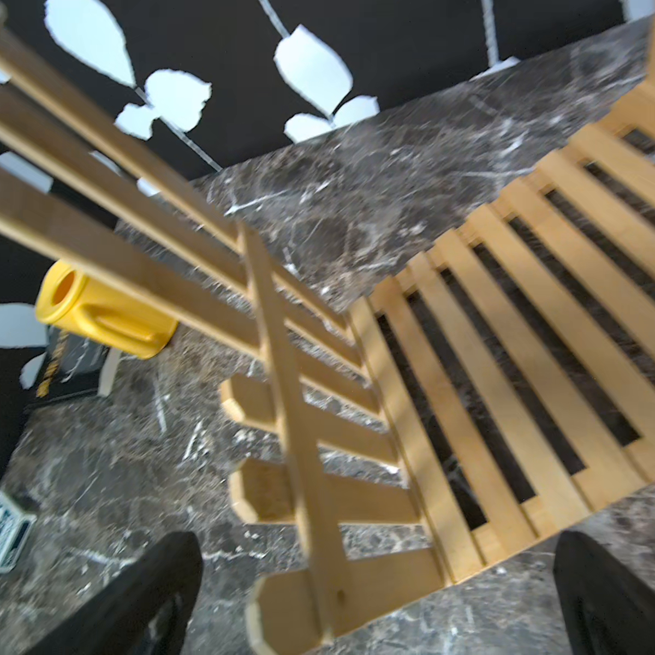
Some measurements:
sideways offset the yellow can vs gripper
a. left 0.317 m
b. right 0.317 m
a

Teleop check — nudging the hand 0.6 m forward, would it still be short of the yellow can?
a. No
b. Yes
a

